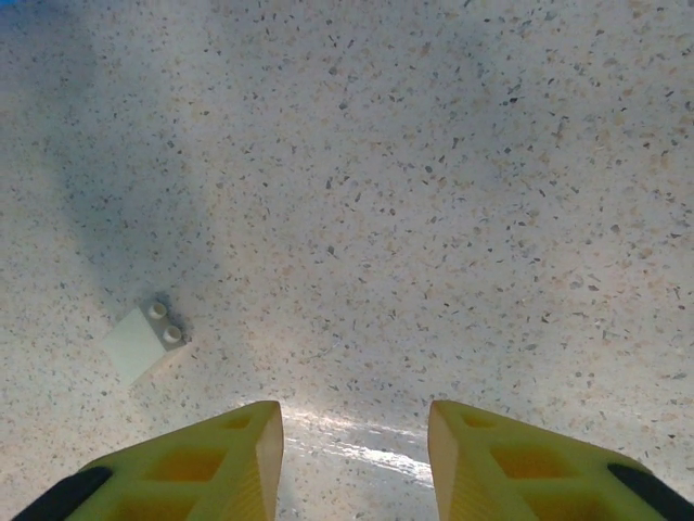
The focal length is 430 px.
### Please work out how wide the white lego @ (143,339) is. (Unit: mm) A rough figure will do. Reply in plain English.
To fit around the white lego @ (143,339), the fingers should spread 40 millimeters.

### depth from camera for the white lego @ (143,339)
(Unit: mm) A rough figure will do. Reply in plain English.
The white lego @ (143,339) appears at a camera distance of 230 millimeters.

